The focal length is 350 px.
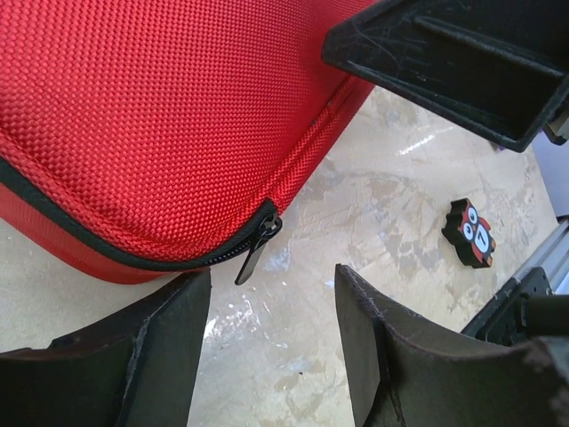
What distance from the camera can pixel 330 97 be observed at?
6.22 inches

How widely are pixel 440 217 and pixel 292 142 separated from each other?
0.893 feet

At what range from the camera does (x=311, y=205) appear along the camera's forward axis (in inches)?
10.20

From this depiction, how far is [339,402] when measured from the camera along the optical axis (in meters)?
0.237

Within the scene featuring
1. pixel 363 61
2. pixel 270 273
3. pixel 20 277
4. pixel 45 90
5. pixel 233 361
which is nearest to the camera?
pixel 45 90

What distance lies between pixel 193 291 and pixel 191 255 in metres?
0.023

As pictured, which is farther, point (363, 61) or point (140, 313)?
point (363, 61)

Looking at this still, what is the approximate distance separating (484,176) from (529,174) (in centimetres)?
16.0

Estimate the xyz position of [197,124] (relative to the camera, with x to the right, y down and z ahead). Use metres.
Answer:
(-0.029, -0.029, 0.109)

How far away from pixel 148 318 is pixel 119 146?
4.7 cm

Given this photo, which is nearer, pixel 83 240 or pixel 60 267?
pixel 83 240

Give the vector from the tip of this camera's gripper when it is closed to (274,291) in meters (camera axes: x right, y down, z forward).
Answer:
(-0.002, 0.024, 0.077)

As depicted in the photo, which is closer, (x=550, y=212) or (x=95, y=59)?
(x=95, y=59)

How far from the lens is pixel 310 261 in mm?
248

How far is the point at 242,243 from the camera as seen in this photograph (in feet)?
0.394

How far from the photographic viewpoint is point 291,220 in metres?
0.245

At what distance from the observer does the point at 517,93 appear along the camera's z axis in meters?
0.111

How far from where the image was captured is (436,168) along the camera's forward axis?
0.376m

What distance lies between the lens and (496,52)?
0.109 metres

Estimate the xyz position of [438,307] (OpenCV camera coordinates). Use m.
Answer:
(0.141, 0.086, 0.327)

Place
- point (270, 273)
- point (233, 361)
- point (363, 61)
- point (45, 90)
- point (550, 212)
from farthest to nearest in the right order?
point (550, 212)
point (270, 273)
point (233, 361)
point (363, 61)
point (45, 90)

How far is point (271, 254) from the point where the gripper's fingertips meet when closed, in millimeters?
82

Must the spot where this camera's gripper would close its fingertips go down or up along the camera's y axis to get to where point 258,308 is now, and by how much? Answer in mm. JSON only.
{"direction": "down", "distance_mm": 33}

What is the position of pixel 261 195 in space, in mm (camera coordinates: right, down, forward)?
(-10, -8, 124)

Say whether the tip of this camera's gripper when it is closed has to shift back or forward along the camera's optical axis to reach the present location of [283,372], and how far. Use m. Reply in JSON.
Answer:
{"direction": "forward", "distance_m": 0.069}

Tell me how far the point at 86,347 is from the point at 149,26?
8.9 centimetres

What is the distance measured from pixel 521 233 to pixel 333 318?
0.369 metres
